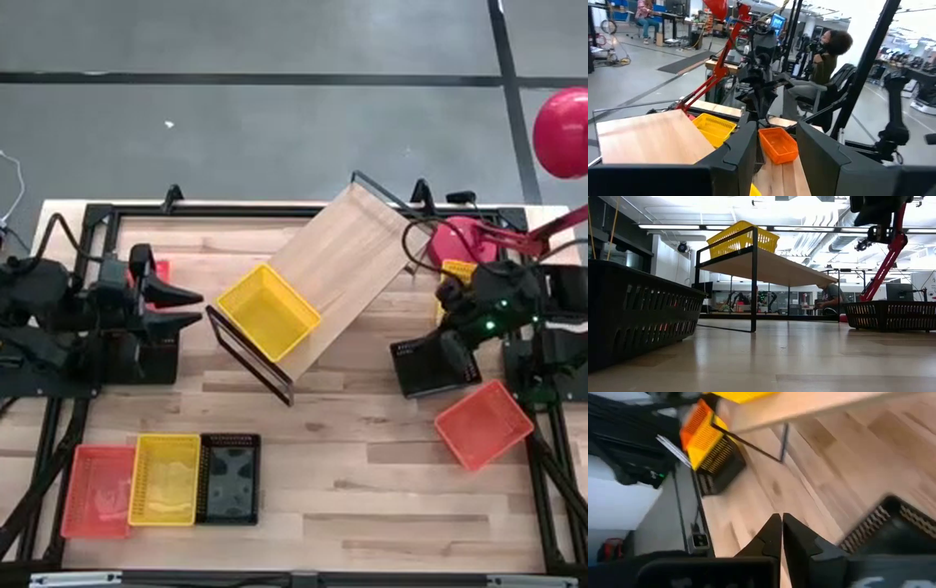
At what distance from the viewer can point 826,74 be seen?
5.923ft

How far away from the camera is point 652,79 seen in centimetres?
306.2

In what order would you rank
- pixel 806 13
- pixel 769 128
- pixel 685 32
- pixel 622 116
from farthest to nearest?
pixel 685 32 > pixel 806 13 > pixel 622 116 > pixel 769 128

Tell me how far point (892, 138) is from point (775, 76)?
0.610 metres

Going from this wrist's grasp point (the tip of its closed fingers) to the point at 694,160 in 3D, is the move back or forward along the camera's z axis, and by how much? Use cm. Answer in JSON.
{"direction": "forward", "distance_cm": 26.1}

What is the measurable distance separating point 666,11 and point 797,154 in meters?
5.361

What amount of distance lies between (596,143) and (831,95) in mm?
2181

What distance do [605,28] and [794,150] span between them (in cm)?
520.1

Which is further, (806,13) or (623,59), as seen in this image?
(806,13)

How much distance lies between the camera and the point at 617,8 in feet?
13.693

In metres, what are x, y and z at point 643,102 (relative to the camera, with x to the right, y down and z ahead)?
(-1.606, 0.043, 2.346)

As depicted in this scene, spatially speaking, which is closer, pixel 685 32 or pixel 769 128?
pixel 769 128

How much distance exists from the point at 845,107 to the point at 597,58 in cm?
434.1

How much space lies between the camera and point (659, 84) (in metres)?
2.955

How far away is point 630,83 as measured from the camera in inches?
109.43

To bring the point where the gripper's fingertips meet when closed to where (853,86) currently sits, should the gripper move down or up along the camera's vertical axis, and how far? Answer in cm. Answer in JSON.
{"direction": "up", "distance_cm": 7.0}

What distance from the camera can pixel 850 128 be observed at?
107.42 inches

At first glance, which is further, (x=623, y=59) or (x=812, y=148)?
(x=623, y=59)

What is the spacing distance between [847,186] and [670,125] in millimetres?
490

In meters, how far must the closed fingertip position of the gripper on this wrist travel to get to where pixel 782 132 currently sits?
0.650

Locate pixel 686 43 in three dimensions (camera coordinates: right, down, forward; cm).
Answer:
(-233.2, -169.9, 530.2)

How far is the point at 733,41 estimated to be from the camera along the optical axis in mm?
607

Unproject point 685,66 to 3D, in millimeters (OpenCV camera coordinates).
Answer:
(-1779, -750, 4023)

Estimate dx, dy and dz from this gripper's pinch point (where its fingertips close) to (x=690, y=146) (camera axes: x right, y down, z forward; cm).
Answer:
(-17.8, 8.9, 29.7)

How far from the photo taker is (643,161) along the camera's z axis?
341 mm

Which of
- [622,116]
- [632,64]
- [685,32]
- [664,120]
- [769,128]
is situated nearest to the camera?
[664,120]

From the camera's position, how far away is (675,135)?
1.407 ft
